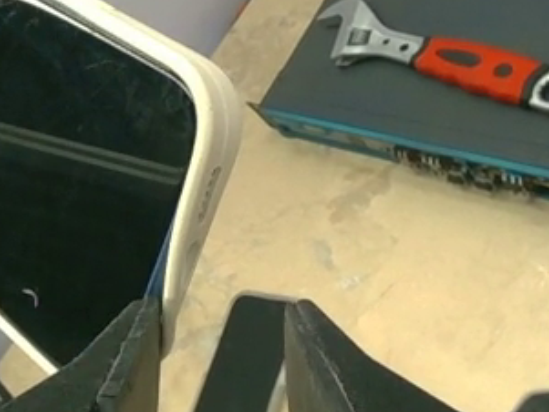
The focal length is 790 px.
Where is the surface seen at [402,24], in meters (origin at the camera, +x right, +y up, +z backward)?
(0.105, 0.151, -0.651)

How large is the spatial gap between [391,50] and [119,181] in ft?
1.671

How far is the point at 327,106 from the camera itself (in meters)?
0.657

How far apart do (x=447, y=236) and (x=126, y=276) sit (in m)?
0.461

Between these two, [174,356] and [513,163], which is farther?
[174,356]

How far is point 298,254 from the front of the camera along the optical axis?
658mm

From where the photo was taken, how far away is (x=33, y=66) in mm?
163

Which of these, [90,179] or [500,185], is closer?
[90,179]

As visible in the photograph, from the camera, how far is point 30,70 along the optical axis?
0.164m

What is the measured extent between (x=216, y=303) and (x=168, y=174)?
0.543 metres

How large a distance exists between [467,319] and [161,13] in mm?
480

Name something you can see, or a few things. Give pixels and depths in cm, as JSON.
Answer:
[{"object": "phone", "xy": [31, 155], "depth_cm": 16.5}]

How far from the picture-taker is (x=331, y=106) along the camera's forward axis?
0.655 metres

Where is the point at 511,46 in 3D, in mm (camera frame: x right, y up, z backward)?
(172, 117, -577)

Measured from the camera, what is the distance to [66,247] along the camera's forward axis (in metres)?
0.159

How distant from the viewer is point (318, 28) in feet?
2.330

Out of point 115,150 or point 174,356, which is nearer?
point 115,150

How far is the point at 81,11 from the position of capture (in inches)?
6.03
